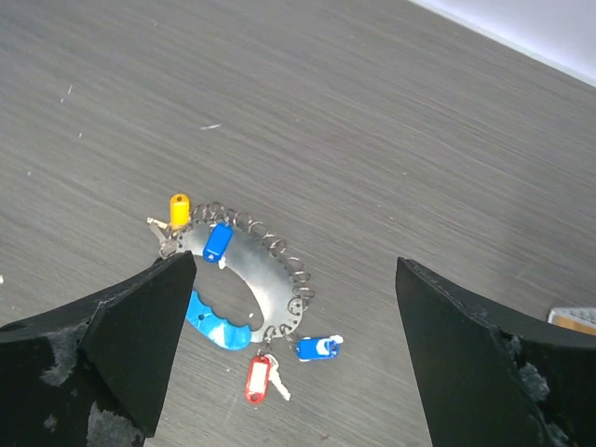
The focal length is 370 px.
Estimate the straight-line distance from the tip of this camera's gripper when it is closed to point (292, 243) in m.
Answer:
0.284

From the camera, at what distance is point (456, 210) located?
46.1 centimetres

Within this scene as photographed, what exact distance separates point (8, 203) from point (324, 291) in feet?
1.246

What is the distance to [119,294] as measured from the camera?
0.324ft

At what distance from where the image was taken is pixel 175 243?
16.57 inches

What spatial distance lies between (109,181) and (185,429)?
29.3 centimetres

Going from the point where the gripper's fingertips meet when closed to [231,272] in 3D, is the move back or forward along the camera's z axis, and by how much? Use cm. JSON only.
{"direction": "forward", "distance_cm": 26.9}

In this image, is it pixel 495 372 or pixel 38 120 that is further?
pixel 38 120

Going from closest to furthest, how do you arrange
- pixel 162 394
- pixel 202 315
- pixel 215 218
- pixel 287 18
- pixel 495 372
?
pixel 495 372 → pixel 162 394 → pixel 202 315 → pixel 215 218 → pixel 287 18

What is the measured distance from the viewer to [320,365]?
401 millimetres

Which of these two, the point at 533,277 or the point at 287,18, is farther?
the point at 287,18

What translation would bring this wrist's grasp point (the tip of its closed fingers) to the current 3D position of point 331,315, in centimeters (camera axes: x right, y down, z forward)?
(3.9, 8.7, 26.6)

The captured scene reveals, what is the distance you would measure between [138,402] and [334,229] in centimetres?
35.4

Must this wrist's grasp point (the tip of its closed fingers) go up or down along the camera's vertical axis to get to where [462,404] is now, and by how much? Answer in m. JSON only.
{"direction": "down", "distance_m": 0.027}

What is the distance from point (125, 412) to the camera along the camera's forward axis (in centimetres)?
9.3

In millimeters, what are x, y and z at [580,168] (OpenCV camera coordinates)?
(384, -75, 492)

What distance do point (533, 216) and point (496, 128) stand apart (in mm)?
128

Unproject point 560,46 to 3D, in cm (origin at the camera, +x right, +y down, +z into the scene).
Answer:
(37.8, -25.7, 52.4)

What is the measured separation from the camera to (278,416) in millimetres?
384

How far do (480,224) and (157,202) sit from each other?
1.312 feet

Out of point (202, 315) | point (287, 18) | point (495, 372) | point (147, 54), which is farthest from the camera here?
point (287, 18)

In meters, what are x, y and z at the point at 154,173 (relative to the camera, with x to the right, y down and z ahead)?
(-0.177, -0.060, 0.441)

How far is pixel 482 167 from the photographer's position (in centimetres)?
48.0

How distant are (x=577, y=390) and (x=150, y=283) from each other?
10.3cm

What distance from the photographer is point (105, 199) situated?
428mm

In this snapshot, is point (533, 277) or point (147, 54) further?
point (147, 54)

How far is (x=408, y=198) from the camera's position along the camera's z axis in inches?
18.09
